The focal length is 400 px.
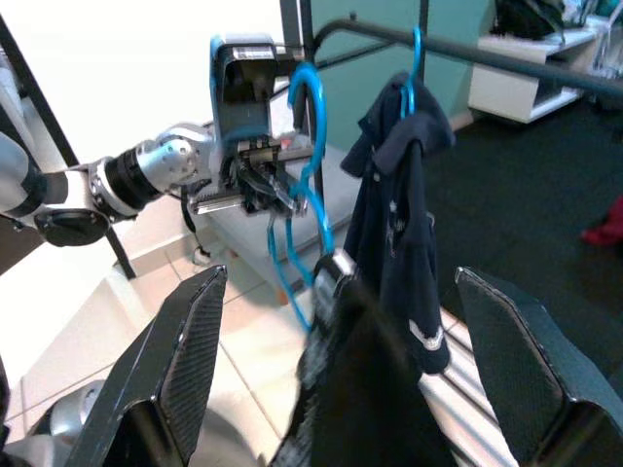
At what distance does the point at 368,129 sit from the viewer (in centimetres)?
54.8

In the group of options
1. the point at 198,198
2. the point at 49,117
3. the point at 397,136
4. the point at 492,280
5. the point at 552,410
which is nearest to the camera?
the point at 552,410

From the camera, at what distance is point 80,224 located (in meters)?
0.37

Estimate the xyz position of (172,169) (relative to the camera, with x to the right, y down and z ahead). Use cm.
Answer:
(-12.8, -5.4, 36.0)

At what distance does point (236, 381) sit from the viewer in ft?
3.08

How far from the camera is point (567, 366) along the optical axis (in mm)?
70

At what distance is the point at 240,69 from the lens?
0.26 metres

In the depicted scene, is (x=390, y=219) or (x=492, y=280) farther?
(x=390, y=219)

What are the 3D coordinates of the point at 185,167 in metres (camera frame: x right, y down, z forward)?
(-0.115, -0.055, 0.356)

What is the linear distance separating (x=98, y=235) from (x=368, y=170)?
0.35 m

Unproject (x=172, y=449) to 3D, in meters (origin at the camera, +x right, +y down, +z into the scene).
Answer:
(-0.026, 0.040, 0.072)

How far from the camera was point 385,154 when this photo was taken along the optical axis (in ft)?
1.69

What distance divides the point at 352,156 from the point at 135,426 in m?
0.55

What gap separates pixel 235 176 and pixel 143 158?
12.0 centimetres

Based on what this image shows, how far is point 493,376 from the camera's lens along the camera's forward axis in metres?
0.09

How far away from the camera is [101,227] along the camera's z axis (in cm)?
38.5

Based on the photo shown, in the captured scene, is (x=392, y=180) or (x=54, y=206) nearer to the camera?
(x=54, y=206)

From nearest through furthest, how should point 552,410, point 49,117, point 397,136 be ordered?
point 552,410 → point 397,136 → point 49,117

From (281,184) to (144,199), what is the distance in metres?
0.18

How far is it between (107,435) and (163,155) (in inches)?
12.76

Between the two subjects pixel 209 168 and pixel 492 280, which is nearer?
pixel 492 280

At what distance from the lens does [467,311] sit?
0.11 meters
